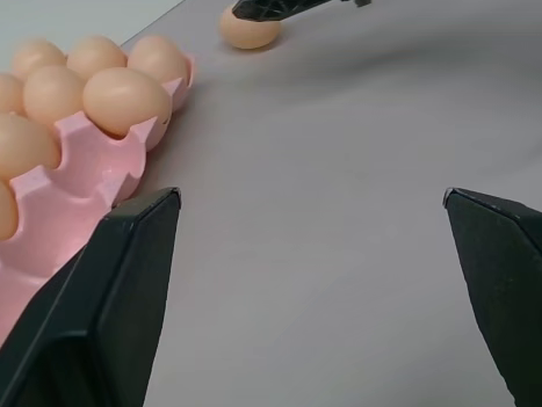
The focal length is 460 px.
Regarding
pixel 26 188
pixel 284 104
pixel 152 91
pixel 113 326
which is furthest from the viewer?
pixel 284 104

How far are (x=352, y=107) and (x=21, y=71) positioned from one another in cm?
21.5

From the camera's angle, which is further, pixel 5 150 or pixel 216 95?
pixel 216 95

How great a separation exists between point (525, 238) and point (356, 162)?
0.184m

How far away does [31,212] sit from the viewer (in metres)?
0.214

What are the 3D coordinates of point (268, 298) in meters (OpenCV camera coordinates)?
(-0.001, 0.042, 0.204)

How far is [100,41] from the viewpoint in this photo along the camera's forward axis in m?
0.297

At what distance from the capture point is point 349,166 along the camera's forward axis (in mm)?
254

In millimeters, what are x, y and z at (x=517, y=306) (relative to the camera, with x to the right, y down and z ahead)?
(41, 17, 76)

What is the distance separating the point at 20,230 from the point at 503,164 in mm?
243

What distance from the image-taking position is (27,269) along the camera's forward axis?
19.9 centimetres

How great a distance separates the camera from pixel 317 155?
0.864 ft

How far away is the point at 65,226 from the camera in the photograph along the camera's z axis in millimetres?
219

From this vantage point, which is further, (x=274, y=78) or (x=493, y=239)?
(x=274, y=78)

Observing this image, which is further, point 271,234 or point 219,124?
point 219,124

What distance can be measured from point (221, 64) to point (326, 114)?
10.8 centimetres

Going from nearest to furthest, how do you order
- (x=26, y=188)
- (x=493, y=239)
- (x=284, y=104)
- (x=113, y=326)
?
(x=113, y=326), (x=493, y=239), (x=26, y=188), (x=284, y=104)

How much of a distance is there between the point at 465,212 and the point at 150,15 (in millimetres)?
409

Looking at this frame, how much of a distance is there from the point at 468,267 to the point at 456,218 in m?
0.011

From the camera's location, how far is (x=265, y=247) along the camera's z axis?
22.3cm

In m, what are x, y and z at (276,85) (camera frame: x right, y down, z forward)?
(0.004, -0.084, 0.319)

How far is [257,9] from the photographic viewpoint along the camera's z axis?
0.961 feet

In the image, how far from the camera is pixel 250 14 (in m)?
0.298
